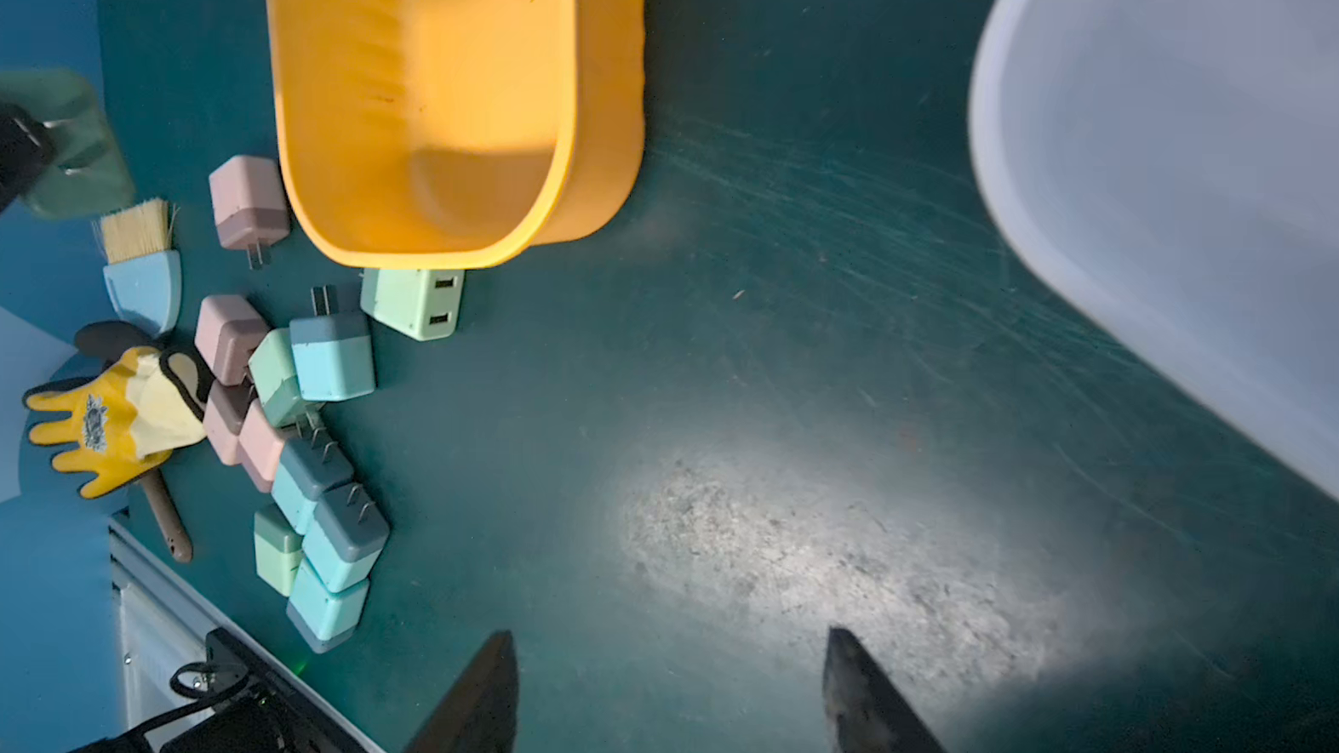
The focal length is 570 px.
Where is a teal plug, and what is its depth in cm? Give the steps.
Pixel: (330, 339)
Edges: (322, 286), (341, 400)
Apparent span = sqrt((341 - 322)^2 + (400 - 286)^2) = 116 px
True span: about 6.3 cm
Distance = focal length * true span / apparent span = 570 * 6.3 / 116 = 31.0 cm
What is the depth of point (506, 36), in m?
0.263
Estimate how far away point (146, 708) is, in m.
0.585
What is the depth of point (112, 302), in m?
0.532
